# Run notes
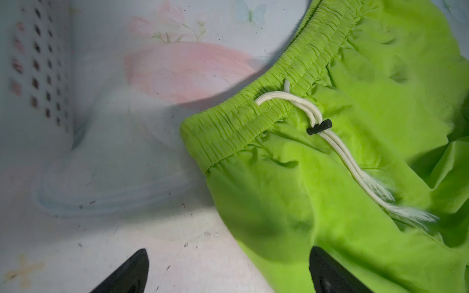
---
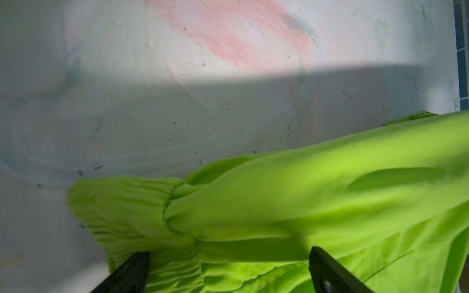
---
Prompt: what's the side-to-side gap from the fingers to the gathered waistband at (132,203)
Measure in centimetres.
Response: 5.4 centimeters left.

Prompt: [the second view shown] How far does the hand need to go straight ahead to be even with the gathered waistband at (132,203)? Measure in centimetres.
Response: ~1.3 centimeters.

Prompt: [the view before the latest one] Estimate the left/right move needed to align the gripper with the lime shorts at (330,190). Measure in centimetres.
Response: 10.3 centimeters right.

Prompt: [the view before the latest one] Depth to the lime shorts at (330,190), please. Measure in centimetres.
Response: ~16.3 centimeters.

